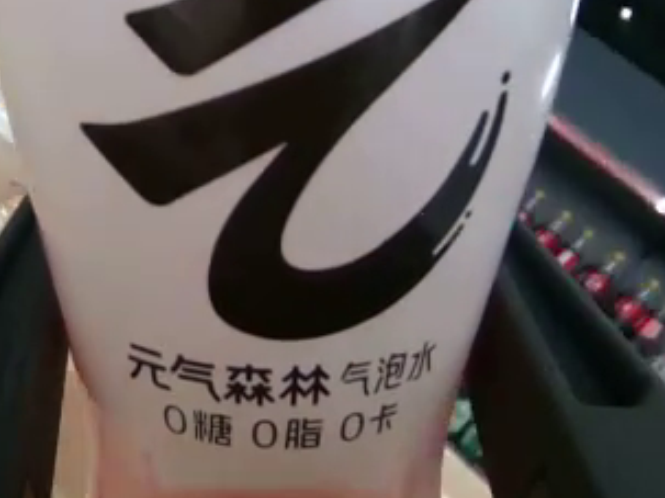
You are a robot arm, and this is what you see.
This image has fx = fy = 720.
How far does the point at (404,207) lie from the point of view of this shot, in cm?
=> 7.3 cm
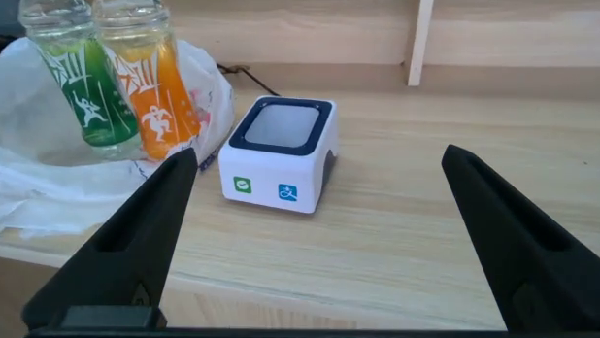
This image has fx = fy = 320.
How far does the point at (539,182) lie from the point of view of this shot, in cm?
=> 34.0 cm
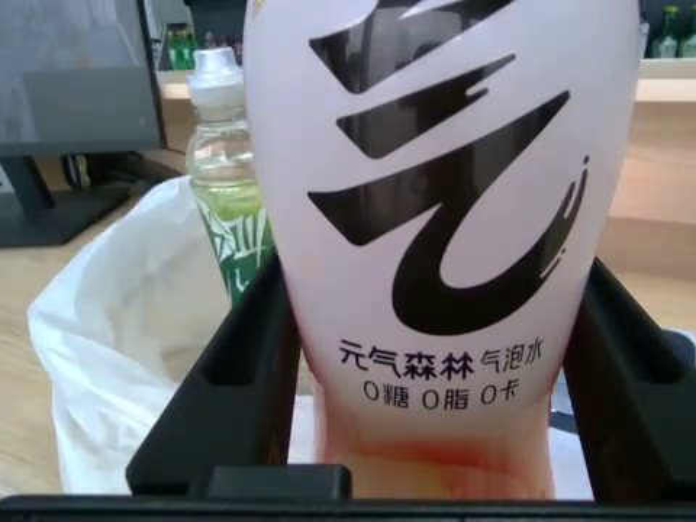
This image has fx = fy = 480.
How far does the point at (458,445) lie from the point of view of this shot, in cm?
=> 9.1 cm
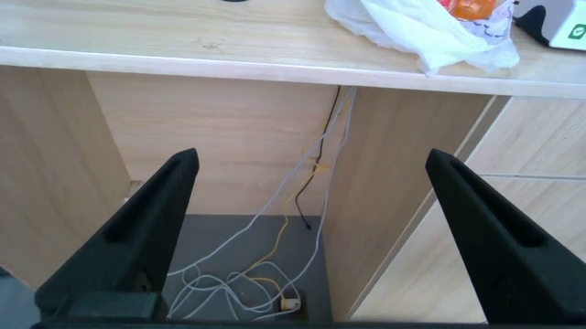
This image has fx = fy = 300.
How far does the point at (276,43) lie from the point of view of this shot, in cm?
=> 33.3 cm
